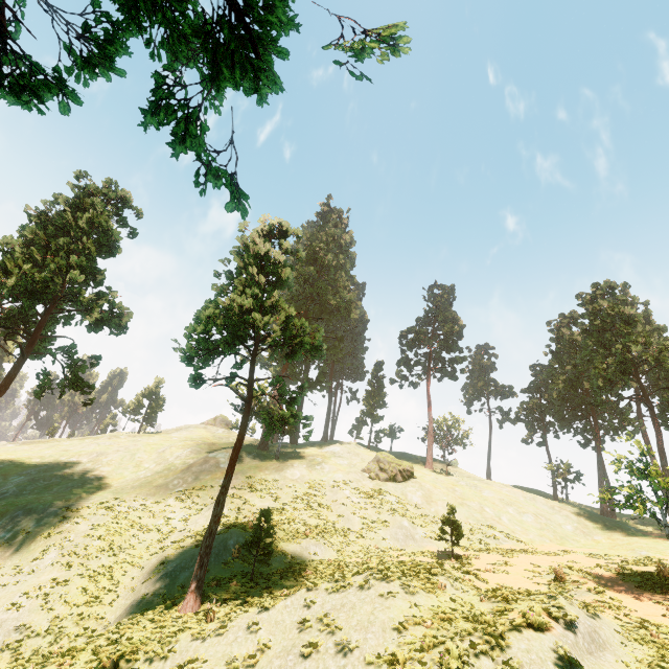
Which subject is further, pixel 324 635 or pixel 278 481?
pixel 278 481

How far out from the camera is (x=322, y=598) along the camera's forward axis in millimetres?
13977

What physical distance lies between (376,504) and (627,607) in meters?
20.5

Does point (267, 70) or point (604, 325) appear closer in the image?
point (267, 70)

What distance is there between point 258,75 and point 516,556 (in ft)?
106

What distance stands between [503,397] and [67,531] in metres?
72.3

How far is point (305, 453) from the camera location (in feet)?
153

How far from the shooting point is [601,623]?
11.8 meters

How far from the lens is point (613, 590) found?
17.3 m

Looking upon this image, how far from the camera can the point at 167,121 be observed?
3.90 metres

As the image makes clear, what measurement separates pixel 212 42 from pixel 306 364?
60295 millimetres

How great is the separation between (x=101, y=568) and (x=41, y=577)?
3.34 m

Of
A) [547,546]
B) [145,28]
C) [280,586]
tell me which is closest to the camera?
[145,28]

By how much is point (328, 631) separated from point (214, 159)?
1486cm

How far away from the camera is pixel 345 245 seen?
2495 inches

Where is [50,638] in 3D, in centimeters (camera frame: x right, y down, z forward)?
(-1515, 1621, 1786)

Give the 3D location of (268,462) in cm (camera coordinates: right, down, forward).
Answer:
(-830, 1602, 4184)

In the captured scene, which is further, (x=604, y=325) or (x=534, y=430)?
(x=534, y=430)

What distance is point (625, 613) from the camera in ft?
45.5

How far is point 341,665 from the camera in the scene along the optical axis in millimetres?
10320

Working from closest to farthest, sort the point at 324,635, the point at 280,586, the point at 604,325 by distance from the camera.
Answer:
the point at 324,635 → the point at 280,586 → the point at 604,325

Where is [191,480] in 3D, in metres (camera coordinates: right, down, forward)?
(-15.33, 15.67, 35.94)

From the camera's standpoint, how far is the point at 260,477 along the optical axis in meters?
36.5
